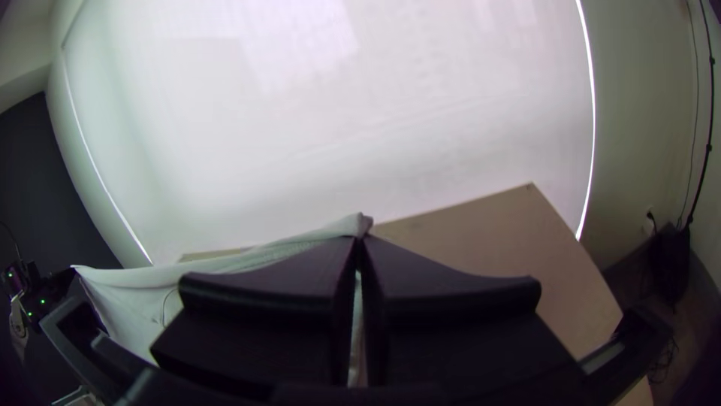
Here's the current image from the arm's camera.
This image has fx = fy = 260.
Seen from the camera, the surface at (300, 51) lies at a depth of 51.1 centimetres.
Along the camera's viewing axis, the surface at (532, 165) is 56.9 centimetres out.
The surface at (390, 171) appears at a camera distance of 61.4 centimetres.
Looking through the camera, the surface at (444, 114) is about 54.4 centimetres away.
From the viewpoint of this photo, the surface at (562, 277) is 29.8 centimetres away.
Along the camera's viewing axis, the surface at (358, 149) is 59.8 centimetres out.
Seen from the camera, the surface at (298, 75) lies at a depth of 53.5 centimetres.
